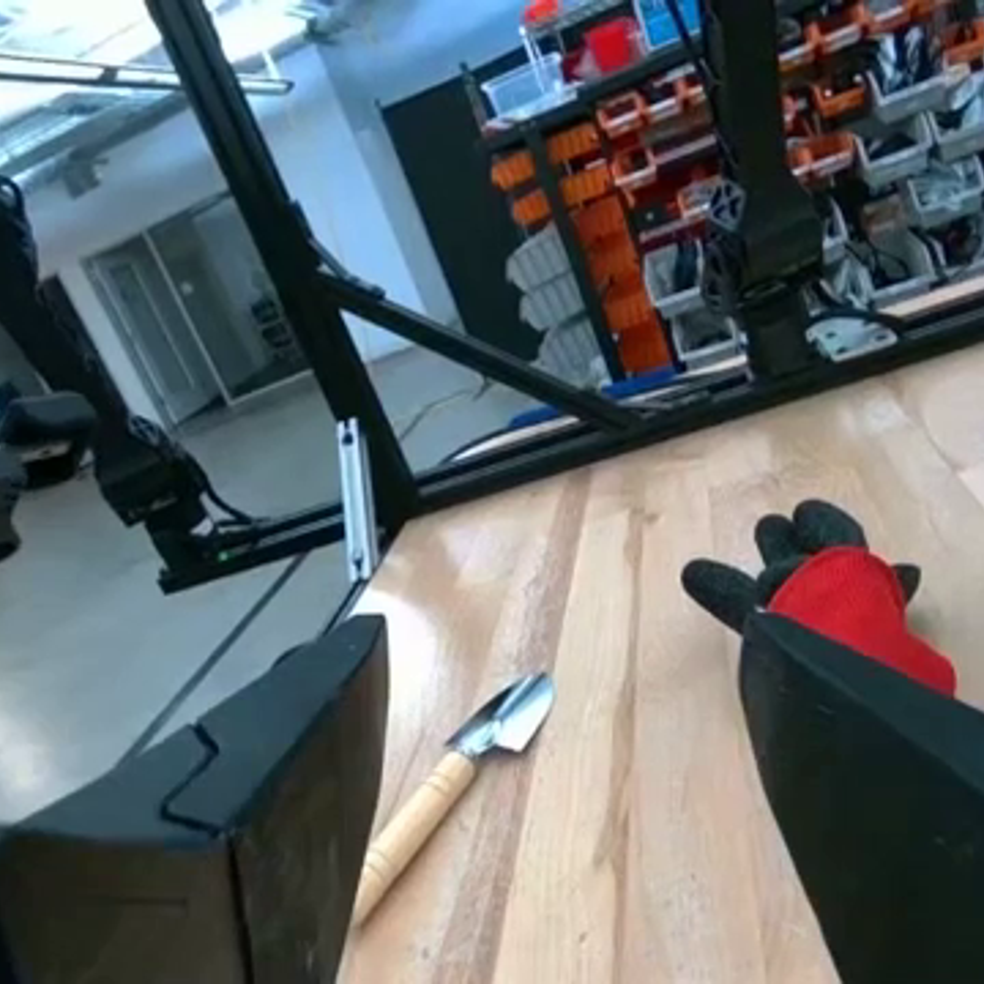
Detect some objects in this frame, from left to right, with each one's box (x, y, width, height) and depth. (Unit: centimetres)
- wooden handle: [353, 752, 123, 175], 40.1 cm
- orange storage bin: [492, 153, 41, 38], 276.3 cm
- orange storage bin: [547, 123, 54, 41], 254.6 cm
- orange storage bin: [574, 197, 52, 46], 261.7 cm
- orange storage bin: [596, 90, 52, 47], 229.2 cm
- orange storage bin: [618, 317, 54, 57], 277.2 cm
- red and black glove: [681, 500, 276, 197], 34.1 cm
- clear plastic bin: [856, 115, 79, 76], 211.5 cm
- clear plastic bin: [866, 71, 85, 52], 201.0 cm
- clear plastic bin: [872, 230, 68, 79], 219.7 cm

